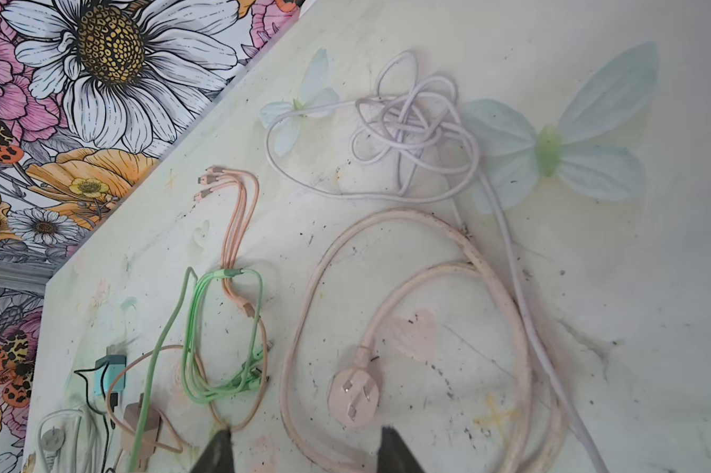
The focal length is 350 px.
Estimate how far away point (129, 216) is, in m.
0.606
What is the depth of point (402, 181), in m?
0.282
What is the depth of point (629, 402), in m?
0.173
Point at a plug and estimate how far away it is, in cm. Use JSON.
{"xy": [354, 393], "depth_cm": 24.1}
